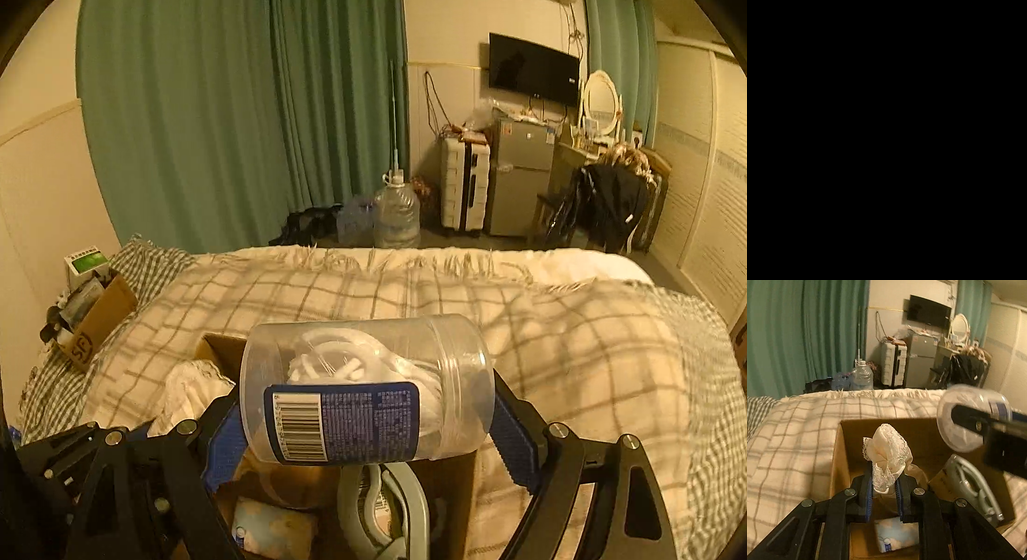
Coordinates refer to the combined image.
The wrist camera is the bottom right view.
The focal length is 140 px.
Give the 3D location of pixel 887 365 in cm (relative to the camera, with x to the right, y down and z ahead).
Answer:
(1.0, -69.4, 168.3)

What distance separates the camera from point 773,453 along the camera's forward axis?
0.20 metres

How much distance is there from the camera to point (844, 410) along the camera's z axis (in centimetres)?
33.6

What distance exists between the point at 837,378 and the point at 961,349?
6.207ft

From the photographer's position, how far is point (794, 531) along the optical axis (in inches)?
1.49

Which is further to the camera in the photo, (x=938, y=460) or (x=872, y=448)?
(x=938, y=460)

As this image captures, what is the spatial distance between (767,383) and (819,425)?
101.9cm

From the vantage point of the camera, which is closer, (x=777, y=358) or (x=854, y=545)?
(x=854, y=545)

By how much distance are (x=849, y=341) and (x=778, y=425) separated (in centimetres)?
194.6

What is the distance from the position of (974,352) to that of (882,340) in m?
1.27

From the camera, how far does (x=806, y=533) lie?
3.8cm

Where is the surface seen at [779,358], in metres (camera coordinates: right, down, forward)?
(-1.019, -0.618, 0.968)

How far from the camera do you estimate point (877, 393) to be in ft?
1.84

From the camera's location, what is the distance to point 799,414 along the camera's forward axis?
0.32m

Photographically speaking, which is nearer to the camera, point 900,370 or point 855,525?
point 855,525

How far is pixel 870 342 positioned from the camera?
1.84 meters

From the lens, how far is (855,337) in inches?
69.66

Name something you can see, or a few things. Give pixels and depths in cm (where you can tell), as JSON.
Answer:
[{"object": "bed", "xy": [792, 437], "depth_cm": 25.2}, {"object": "pale blue-white packet", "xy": [898, 536], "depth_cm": 14.0}, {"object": "jar", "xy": [954, 435]}]
